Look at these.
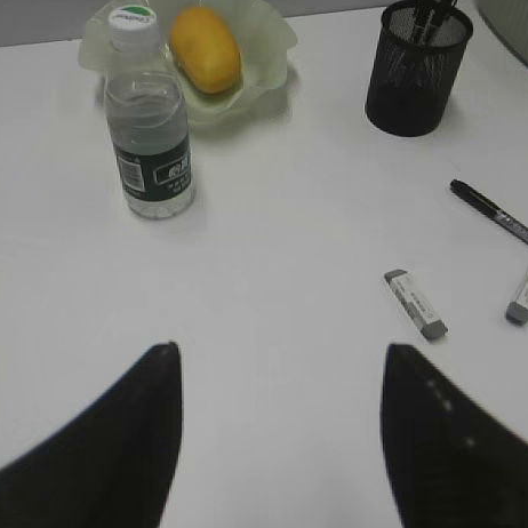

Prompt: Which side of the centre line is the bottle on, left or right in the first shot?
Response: left

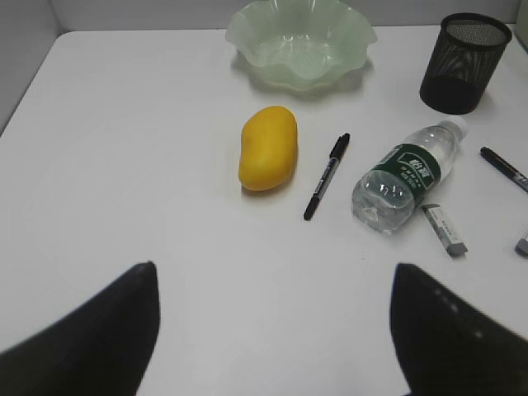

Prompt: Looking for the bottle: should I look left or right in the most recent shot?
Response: right

